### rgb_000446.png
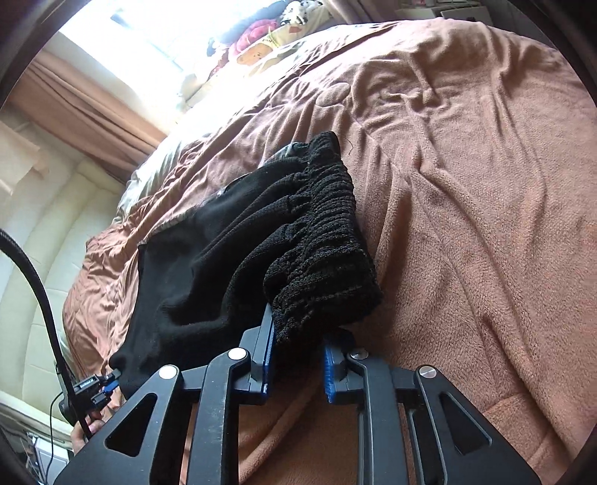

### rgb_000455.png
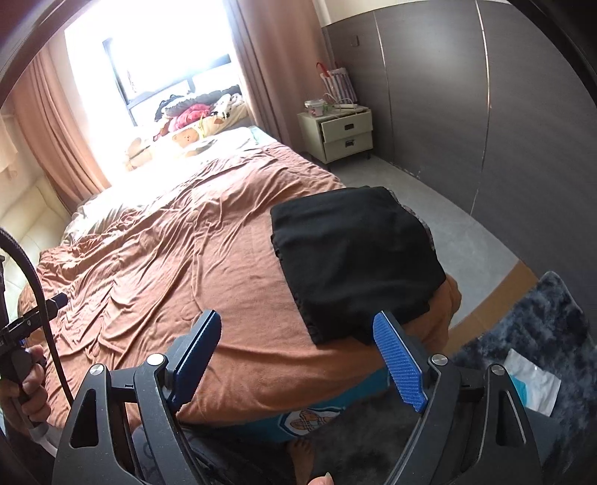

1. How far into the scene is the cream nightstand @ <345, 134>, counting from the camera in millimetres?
~1580 mm.
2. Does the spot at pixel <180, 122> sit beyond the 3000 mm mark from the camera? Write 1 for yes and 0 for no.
0
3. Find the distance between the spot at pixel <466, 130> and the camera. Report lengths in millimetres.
~851 mm.
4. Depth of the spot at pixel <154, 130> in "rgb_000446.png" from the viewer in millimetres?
~1226 mm.
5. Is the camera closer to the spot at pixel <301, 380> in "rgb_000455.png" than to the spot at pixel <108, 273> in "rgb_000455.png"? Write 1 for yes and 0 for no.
1
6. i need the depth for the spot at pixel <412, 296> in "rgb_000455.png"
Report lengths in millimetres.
~324 mm.
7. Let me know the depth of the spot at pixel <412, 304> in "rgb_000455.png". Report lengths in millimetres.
~317 mm.
